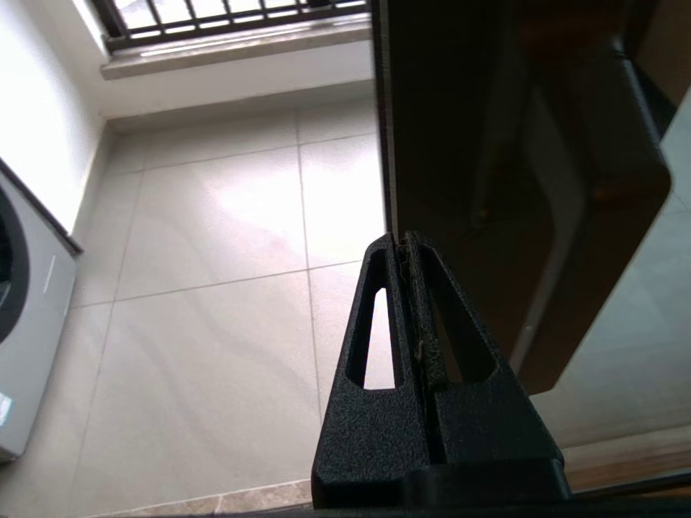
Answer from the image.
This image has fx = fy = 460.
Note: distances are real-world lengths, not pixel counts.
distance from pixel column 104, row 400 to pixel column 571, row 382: 121 cm
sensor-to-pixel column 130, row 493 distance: 111 cm
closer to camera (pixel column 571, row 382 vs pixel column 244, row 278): pixel column 571, row 382
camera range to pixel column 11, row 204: 119 cm
